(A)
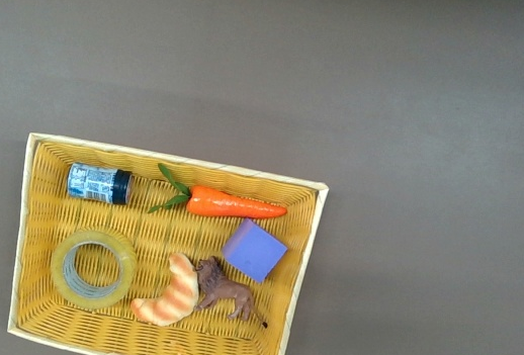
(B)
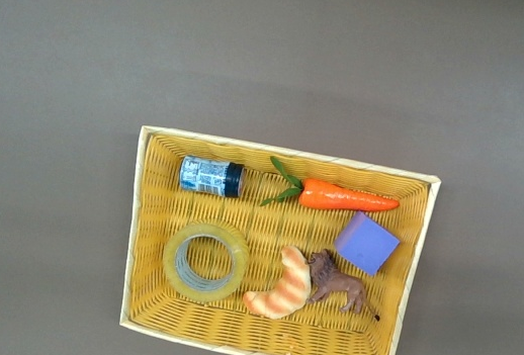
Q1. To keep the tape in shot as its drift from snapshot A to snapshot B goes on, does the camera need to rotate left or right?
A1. right

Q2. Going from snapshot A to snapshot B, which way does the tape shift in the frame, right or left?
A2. right

